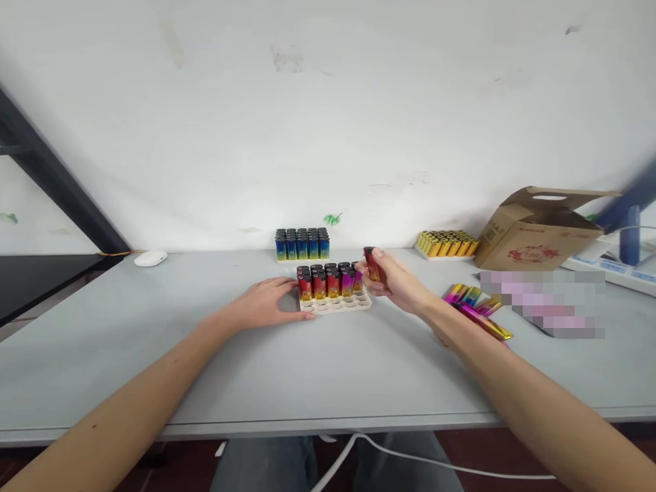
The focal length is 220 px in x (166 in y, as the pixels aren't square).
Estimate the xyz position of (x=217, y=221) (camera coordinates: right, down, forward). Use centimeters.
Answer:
(-25.4, -7.3, 49.6)

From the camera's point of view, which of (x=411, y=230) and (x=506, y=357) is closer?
(x=506, y=357)

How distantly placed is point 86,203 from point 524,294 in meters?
0.985

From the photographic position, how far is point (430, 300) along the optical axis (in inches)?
10.31

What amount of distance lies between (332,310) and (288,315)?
0.072 m

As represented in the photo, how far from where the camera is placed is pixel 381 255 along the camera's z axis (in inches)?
11.14

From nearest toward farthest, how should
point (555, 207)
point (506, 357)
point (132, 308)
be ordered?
point (506, 357) < point (132, 308) < point (555, 207)

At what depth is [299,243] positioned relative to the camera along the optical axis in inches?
17.99

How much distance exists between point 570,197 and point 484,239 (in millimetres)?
161

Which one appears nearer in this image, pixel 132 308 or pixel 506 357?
pixel 506 357

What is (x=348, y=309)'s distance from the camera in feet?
1.168

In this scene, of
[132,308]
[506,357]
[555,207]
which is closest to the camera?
[506,357]

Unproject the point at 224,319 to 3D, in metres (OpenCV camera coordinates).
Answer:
(-0.131, 0.123, 0.272)

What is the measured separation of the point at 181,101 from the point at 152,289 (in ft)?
1.536

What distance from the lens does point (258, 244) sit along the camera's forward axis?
1.778ft

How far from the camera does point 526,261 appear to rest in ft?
1.474

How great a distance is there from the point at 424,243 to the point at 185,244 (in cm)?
58.3

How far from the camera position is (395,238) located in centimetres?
53.9

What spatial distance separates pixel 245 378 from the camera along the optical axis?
247mm

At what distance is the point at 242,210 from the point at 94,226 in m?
0.323

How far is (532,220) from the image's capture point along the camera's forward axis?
459 mm

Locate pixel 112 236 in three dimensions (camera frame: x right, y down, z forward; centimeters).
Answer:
(-49.6, -2.8, 48.9)
